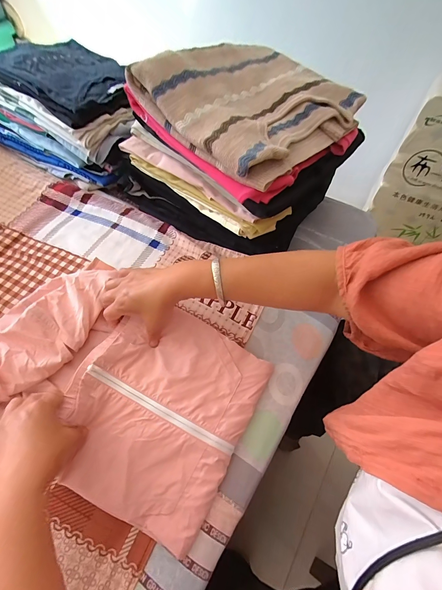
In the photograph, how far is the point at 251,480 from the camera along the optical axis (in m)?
0.366

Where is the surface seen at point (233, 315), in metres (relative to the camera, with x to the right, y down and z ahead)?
(0.020, 0.037, 0.467)

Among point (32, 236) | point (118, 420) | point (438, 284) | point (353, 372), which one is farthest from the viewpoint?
point (32, 236)

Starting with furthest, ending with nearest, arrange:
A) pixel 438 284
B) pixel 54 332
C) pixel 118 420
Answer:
1. pixel 54 332
2. pixel 118 420
3. pixel 438 284

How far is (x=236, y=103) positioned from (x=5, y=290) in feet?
1.658

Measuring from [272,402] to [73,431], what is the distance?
0.903ft

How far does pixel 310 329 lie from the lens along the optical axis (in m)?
0.484

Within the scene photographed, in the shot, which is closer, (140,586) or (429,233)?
(140,586)

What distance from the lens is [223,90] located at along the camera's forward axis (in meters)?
0.471

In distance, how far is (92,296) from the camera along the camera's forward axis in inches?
16.83

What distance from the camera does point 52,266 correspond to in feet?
1.679

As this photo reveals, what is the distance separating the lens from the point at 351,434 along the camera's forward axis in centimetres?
29.4

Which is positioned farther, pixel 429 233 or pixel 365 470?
pixel 429 233

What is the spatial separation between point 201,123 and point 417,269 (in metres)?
0.345

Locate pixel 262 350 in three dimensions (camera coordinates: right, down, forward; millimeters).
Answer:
(70, 94, 454)

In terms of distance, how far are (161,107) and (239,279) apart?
28.8 cm

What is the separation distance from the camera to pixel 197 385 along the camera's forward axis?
0.386m

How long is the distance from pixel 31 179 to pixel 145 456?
0.639 m

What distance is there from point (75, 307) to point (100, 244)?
0.165 meters

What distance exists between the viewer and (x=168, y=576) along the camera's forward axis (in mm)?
302

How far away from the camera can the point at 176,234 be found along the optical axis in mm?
549

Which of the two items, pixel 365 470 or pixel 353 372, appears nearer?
pixel 365 470

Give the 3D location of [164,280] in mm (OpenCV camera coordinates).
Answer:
(-74, -17, 360)
